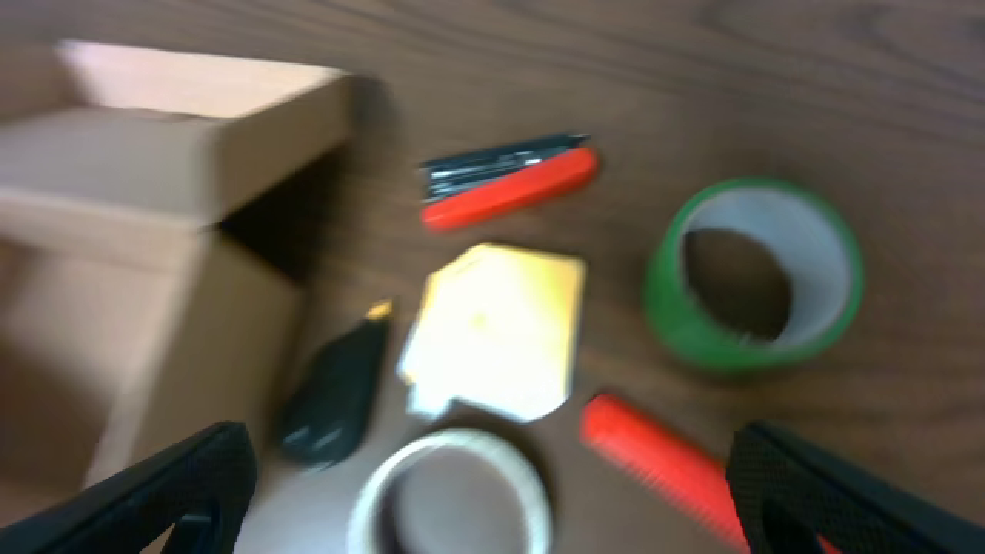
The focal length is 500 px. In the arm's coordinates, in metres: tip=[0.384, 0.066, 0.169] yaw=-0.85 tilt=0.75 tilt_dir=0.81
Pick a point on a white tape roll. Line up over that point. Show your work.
White tape roll: pixel (470, 440)
Where the gripper would land: (513, 447)
Gap right in the image ≈ -0.022 m
Gap up in the image ≈ 0.004 m
Image right, in the arm's axes = (cos(yaw), sin(yaw)) = (cos(-0.85), sin(-0.85)) = (0.660, -0.751)
Image up, in the arm's axes = (-sin(yaw), cos(yaw)) = (0.751, 0.660)
Move = gap right × image right + gap up × image up = -0.022 × (0.660, -0.751) + 0.004 × (0.751, 0.660) = (-0.012, 0.019) m
Target = tip + move = (0.384, 0.066) + (-0.012, 0.019) = (0.372, 0.085) m
Length of the move = √((-0.012)² + 0.019²) = 0.022 m
Already lined up (within 0.02 m)? 0.022 ≥ 0.02, so no
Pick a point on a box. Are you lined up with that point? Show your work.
Box: pixel (151, 136)
Where the gripper would land: (513, 447)
Gap right in the image ≈ -0.210 m
Gap up in the image ≈ 0.170 m
Image right, in the arm's axes = (cos(yaw), sin(yaw)) = (cos(-0.85), sin(-0.85)) = (0.660, -0.751)
Image up, in the arm's axes = (-sin(yaw), cos(yaw)) = (0.751, 0.660)
Move = gap right × image right + gap up × image up = -0.210 × (0.660, -0.751) + 0.170 × (0.751, 0.660) = (-0.011, 0.270) m
Target = tip + move = (0.384, 0.066) + (-0.011, 0.270) = (0.373, 0.336) m
Length of the move = √((-0.011)² + 0.270²) = 0.270 m
Lined up (within 0.02 m)? 0.270 ≥ 0.02, so no
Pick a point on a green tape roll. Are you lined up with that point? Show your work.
Green tape roll: pixel (754, 206)
Where the gripper would land: (513, 447)
Gap right in the image ≈ 0.126 m
Gap up in the image ≈ 0.119 m
Image right, in the arm's axes = (cos(yaw), sin(yaw)) = (cos(-0.85), sin(-0.85)) = (0.660, -0.751)
Image up, in the arm's axes = (-sin(yaw), cos(yaw)) = (0.751, 0.660)
Move = gap right × image right + gap up × image up = 0.126 × (0.660, -0.751) + 0.119 × (0.751, 0.660) = (0.173, -0.016) m
Target = tip + move = (0.384, 0.066) + (0.173, -0.016) = (0.557, 0.050) m
Length of the move = √(0.173² + (-0.016)²) = 0.174 m
Lined up (within 0.02 m)? 0.174 ≥ 0.02, so no
